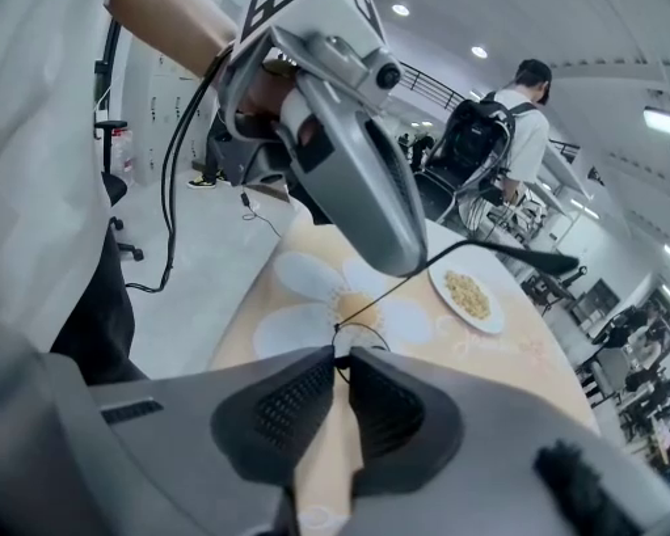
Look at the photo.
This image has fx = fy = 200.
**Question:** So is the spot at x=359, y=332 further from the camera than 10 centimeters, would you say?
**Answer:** Yes.

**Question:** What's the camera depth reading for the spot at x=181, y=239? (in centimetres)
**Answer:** Approx. 109.5 centimeters.

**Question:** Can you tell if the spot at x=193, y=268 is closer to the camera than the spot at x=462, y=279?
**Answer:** No.

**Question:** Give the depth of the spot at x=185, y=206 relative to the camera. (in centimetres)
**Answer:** Approx. 131.1 centimeters.

